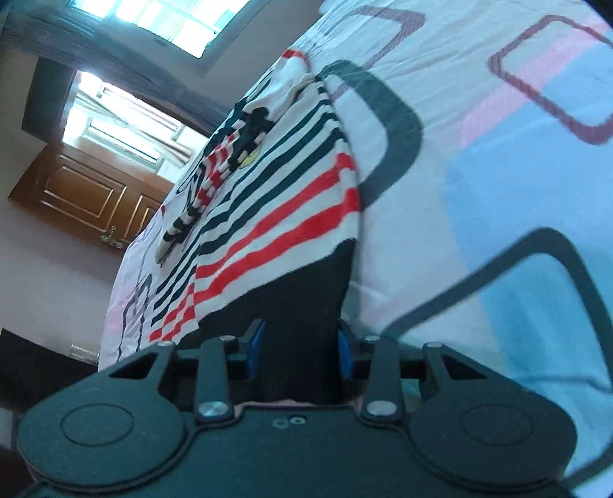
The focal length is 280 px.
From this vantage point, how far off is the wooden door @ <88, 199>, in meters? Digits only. 1.701
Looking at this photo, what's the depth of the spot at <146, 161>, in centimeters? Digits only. 343.8
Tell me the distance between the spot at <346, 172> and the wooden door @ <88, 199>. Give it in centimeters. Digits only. 228.8
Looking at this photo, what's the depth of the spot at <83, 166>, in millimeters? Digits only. 1748
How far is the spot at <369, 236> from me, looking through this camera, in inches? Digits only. 5.8
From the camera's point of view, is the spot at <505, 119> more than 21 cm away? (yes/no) no
